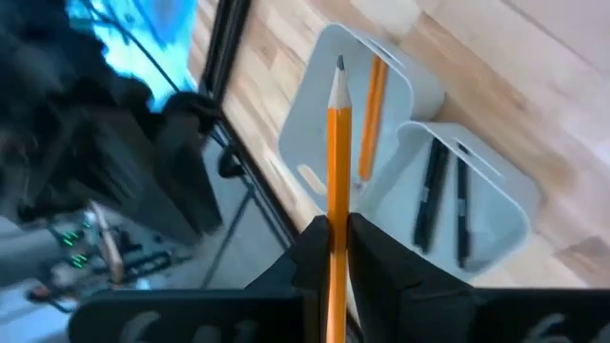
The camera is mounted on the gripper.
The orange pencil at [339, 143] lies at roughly 9.4 cm from the camera.
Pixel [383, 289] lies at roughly 6.6 cm from the camera.
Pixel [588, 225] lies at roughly 26.2 cm from the camera.
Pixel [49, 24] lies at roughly 16.8 cm from the camera.
